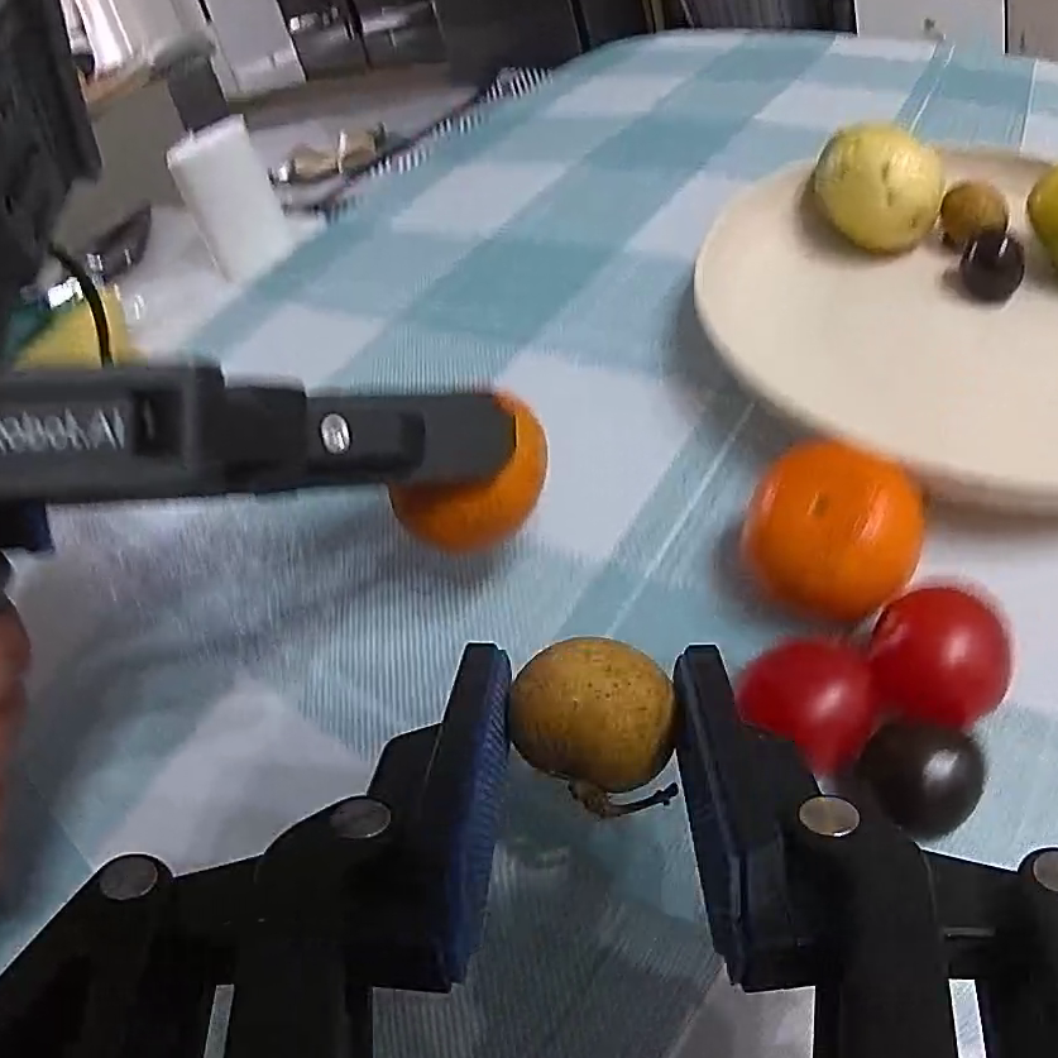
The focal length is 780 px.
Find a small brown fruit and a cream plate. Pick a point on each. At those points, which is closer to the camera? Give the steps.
Small brown fruit: at (592, 731), depth ≈ 11.0 cm
Cream plate: at (996, 419), depth ≈ 20.5 cm
Compare the depths: 11.0 < 20.5
Closer to the camera: small brown fruit
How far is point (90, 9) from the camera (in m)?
2.370
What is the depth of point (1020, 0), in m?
1.249
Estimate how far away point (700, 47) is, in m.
0.504
